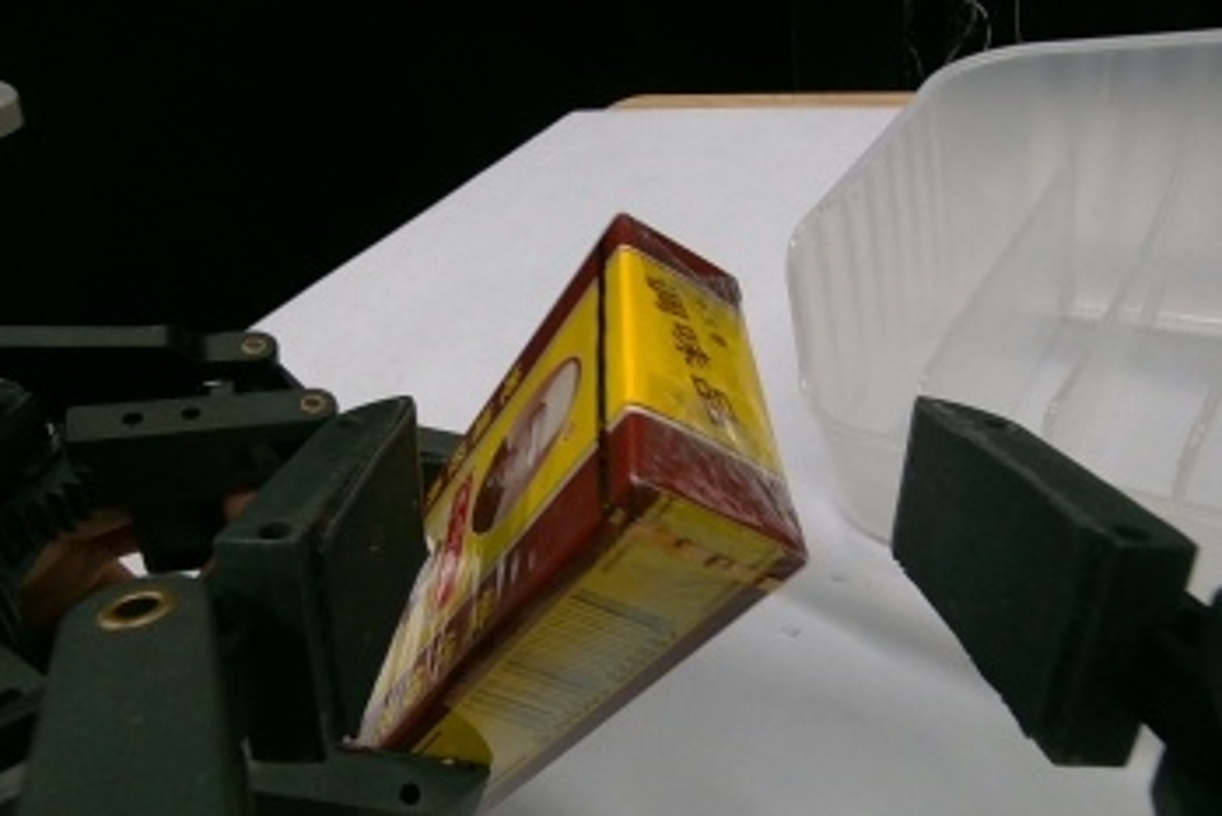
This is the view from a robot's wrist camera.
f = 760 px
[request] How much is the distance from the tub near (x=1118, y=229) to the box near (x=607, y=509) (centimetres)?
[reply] Roughly 24.5 cm
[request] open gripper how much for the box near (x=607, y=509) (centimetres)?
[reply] Roughly 7.5 cm
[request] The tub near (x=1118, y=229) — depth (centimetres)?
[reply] Roughly 24.3 cm
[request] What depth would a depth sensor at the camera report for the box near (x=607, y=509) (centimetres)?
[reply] Roughly 7.9 cm
